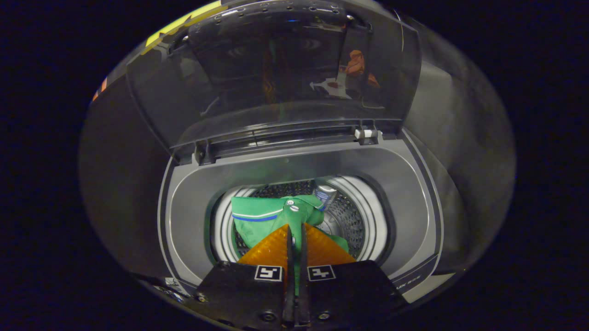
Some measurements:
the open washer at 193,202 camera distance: 16.9cm
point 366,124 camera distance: 18.7cm
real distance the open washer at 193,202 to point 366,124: 28.1cm
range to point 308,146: 18.1cm
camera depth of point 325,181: 22.2cm
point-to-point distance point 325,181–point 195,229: 21.7cm
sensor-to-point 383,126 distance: 19.1cm
